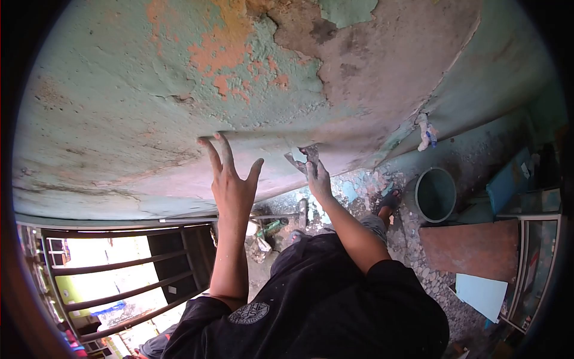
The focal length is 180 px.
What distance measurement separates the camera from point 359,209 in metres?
1.32

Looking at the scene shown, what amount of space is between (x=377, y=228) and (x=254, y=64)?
70.6cm

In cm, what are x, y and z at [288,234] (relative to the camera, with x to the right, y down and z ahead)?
(-4.3, 50.5, 149.8)

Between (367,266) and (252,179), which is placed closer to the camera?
(252,179)

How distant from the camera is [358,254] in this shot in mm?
403

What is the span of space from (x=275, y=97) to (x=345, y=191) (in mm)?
1218

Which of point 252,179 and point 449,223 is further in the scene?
point 449,223

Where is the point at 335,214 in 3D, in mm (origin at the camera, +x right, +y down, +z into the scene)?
(113, 109, 488)

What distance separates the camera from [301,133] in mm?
392

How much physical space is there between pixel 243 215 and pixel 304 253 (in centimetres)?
25.9

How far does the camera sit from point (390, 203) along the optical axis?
48.85 inches

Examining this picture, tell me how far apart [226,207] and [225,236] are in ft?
0.18

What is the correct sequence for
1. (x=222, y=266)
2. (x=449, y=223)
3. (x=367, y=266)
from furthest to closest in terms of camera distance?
(x=449, y=223) > (x=367, y=266) > (x=222, y=266)

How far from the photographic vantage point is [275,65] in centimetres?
17.9

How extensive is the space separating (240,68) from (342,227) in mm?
430

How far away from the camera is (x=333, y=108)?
313mm

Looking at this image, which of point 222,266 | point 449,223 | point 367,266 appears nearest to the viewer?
point 222,266

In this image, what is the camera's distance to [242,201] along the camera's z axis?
11.52 inches

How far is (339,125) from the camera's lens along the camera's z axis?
0.41 meters

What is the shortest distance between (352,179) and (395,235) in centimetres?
59.3

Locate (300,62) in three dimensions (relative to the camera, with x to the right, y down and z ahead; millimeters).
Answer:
(7, -129, 182)

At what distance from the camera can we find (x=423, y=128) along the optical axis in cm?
42.1
